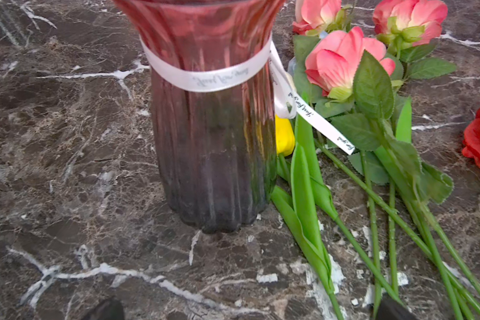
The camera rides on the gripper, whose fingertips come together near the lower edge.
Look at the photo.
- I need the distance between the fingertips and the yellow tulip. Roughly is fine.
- The yellow tulip is 8 in away.
